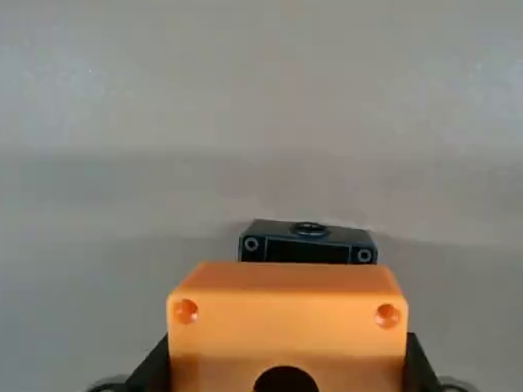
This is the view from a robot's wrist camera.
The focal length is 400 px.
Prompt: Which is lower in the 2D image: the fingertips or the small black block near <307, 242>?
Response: the fingertips

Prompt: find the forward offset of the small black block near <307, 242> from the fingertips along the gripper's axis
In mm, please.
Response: 45

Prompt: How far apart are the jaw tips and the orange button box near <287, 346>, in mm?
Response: 29

